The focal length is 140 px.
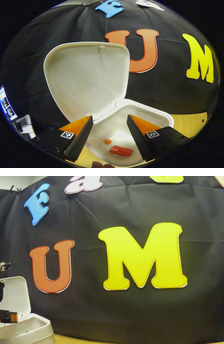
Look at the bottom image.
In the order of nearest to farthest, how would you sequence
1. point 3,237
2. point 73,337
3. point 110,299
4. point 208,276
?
point 208,276 → point 110,299 → point 73,337 → point 3,237

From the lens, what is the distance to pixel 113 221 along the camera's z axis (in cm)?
63.6

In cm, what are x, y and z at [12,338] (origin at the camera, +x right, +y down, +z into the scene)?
(-28.7, 23.3, 26.1)

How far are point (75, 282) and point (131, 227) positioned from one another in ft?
1.306

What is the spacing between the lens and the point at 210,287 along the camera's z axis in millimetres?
479

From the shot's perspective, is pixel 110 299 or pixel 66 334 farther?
pixel 66 334

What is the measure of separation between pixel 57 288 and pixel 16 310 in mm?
270

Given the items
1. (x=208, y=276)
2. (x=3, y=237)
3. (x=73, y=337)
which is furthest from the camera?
(x=3, y=237)

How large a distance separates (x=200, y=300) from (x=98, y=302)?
0.472m

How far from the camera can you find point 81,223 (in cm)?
68.6

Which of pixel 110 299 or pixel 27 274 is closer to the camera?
pixel 110 299

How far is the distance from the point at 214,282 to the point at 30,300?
39.40 inches

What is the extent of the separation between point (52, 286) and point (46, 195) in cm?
66.5

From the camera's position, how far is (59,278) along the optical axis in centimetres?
68.4

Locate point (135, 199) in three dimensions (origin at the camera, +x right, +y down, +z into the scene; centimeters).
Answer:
(11.1, -34.4, 62.2)

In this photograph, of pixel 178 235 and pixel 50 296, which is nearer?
pixel 178 235

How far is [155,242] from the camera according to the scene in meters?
0.562

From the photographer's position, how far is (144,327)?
1.859ft

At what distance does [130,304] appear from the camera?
581 mm

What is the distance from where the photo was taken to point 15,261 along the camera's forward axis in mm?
763

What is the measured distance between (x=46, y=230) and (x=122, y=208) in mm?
427

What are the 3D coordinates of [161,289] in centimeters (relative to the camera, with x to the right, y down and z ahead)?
(20.8, 13.1, 54.5)

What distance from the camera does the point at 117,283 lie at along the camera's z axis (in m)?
0.599
